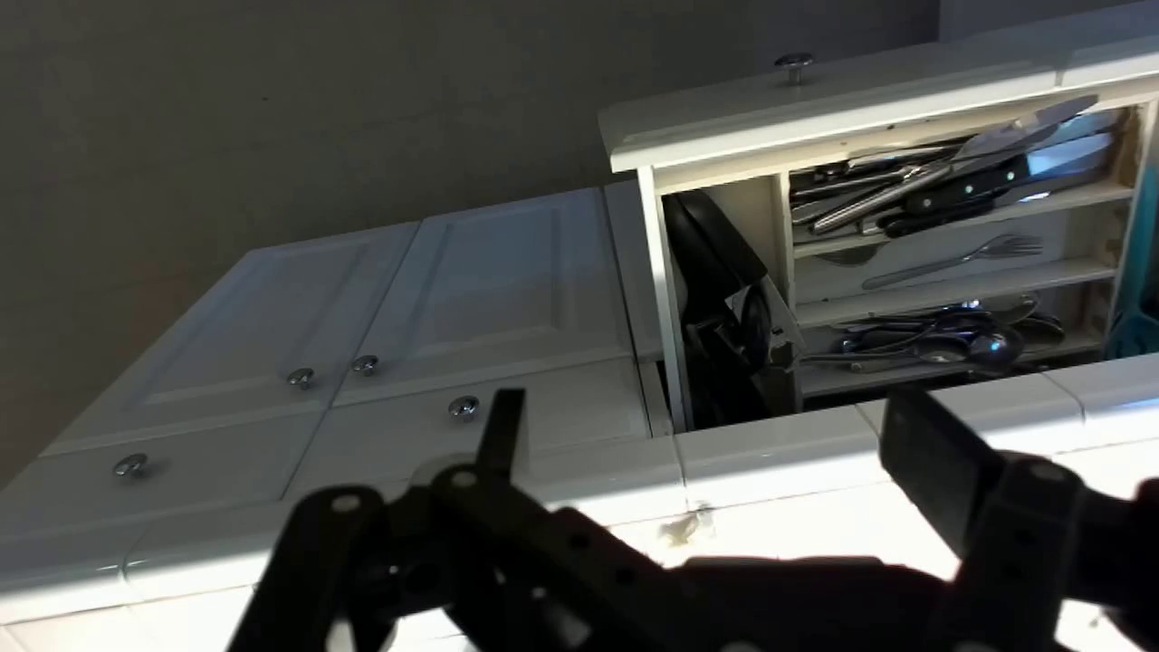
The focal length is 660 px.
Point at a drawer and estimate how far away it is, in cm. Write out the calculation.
Pixel: (380, 436)
Endpoints: (307, 453), (640, 397)
Span in the image = √((640 − 307)² + (453 − 397)²) = 338 px
True span ≈ 32.9 cm
Distance from the camera = focal length × true span ÷ span in the image = 660 × 32.9 ÷ 338 = 64.2 cm
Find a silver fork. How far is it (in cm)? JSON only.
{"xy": [1011, 245], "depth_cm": 61.7}
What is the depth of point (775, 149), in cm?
51.8
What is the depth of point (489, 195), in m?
1.238
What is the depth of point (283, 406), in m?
0.732
